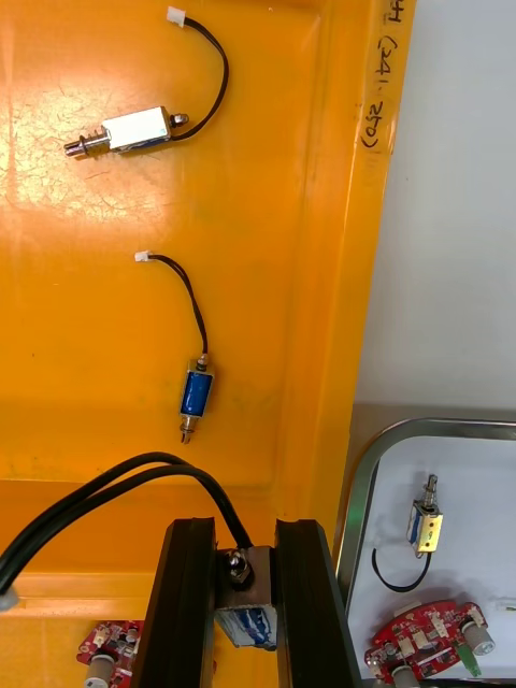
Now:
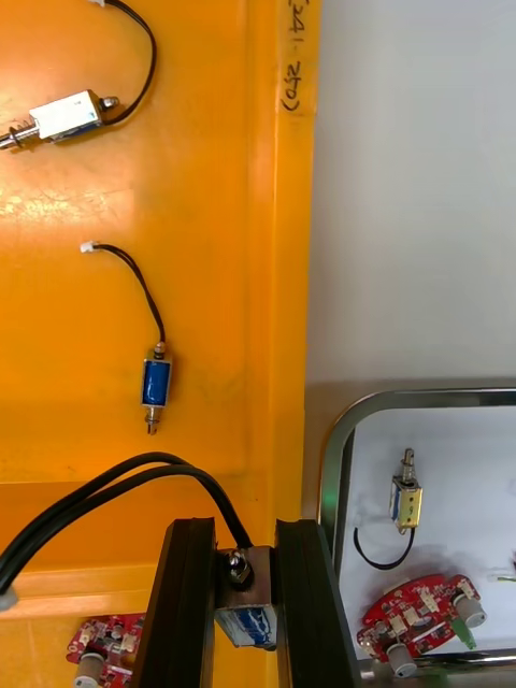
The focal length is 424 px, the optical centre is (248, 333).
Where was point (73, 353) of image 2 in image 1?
[116, 358]
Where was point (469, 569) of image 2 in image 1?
[479, 596]
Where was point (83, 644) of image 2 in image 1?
[96, 645]
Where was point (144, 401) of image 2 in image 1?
[182, 411]
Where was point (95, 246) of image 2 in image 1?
[149, 256]
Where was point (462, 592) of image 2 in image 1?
[472, 620]
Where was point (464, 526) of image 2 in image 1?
[478, 554]
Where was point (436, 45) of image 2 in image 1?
[495, 89]
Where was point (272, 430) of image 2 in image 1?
[317, 451]
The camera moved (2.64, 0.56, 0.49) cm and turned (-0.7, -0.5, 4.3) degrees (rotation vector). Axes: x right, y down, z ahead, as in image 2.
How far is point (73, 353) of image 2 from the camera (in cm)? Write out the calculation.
Match in image 1: (116, 358)
Lens distortion: small
Without the rotation = (116, 358) rotated by (0.7, 0.5, -4.3) degrees = (122, 362)
Parallax in x = 122 - 73 = 49 px
Pixels from centre = 122 - 248 = -126 px
Depth = (focal length * move right - pixels from centre * move ahead) / parallax = (424 * 2.64 - (-126) * 0.49) / 49 = (1119.36 - (-61.74)) / 49 = 1181.1 / 49 = 24.1 cm
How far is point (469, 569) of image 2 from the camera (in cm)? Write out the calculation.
Match in image 1: (479, 596)
Lens distortion: small
Without the rotation = (479, 596) rotated by (0.7, 0.5, -4.3) degrees = (501, 572)
Parallax in x = 501 - 469 = 32 px
Pixels from centre = 501 - 248 = 253 px
Depth = (focal length * move right - pixels from centre * move ahead) / parallax = (424 * 2.64 - 253 * 0.49) / 32 = (1119.36 - 123.97) / 32 = 995.39 / 32 = 31.1 cm
